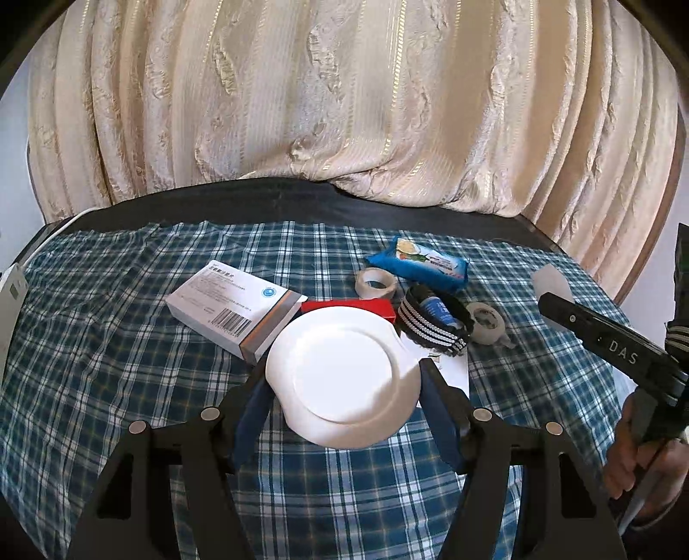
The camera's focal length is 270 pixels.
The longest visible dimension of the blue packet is 9.4 centimeters.
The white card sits 16.9 centimeters from the camera.
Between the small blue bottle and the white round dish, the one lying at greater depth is the small blue bottle.
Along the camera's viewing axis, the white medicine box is 18.1 centimeters out.
